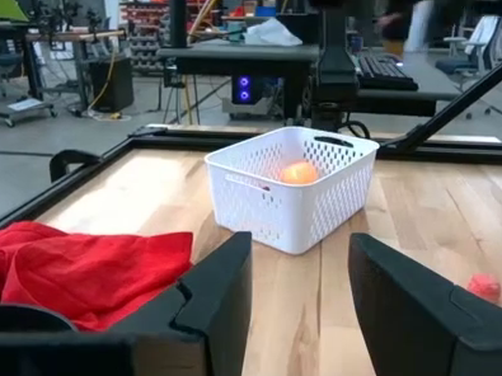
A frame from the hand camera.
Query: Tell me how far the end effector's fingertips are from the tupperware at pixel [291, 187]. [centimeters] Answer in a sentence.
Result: Distance from the claw tips to the tupperware at pixel [291, 187] is estimated at 29.4 centimeters.
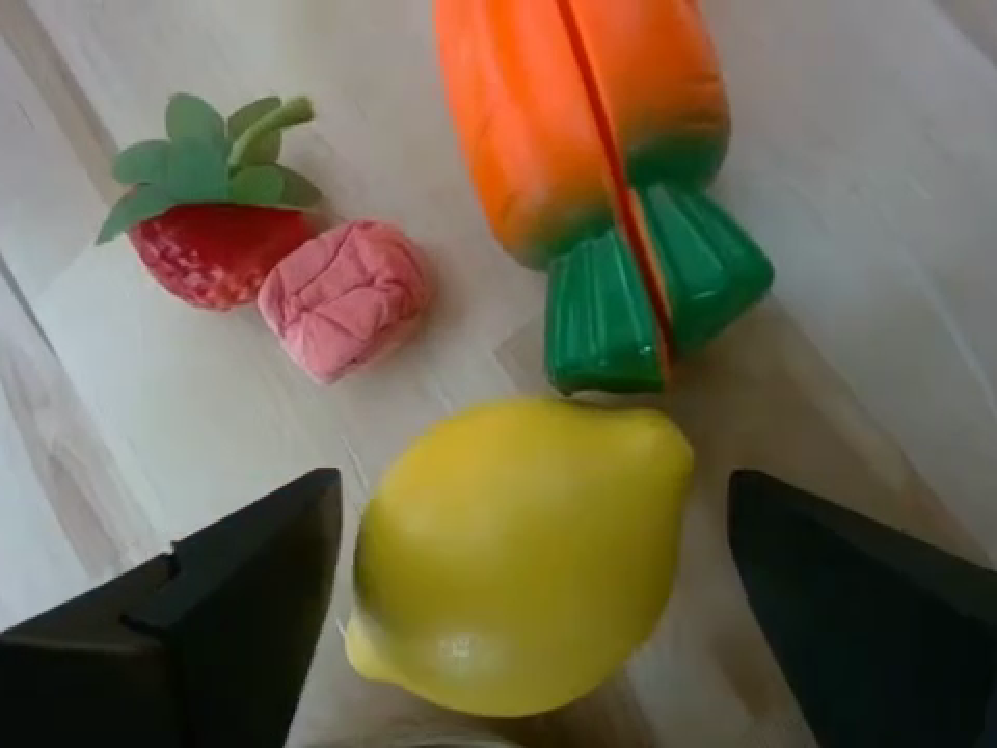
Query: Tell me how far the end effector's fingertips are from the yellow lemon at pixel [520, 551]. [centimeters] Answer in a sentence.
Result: Distance from the claw tips to the yellow lemon at pixel [520, 551] is estimated at 1.4 centimeters.
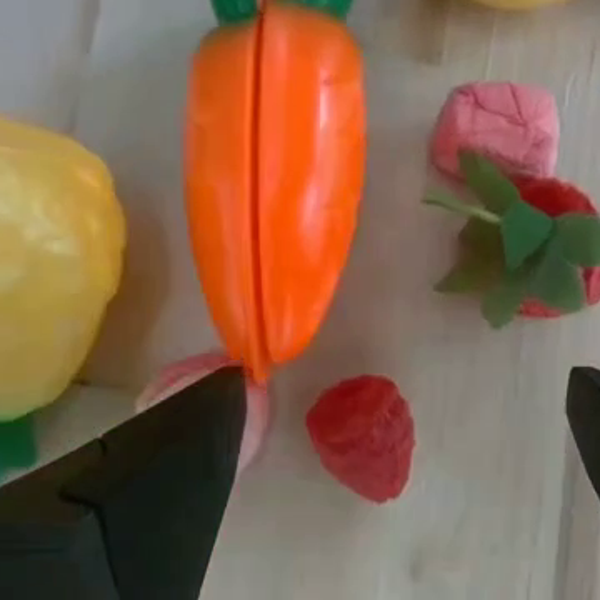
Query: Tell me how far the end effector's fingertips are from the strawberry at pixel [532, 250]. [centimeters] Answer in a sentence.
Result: Distance from the claw tips to the strawberry at pixel [532, 250] is estimated at 3.6 centimeters.
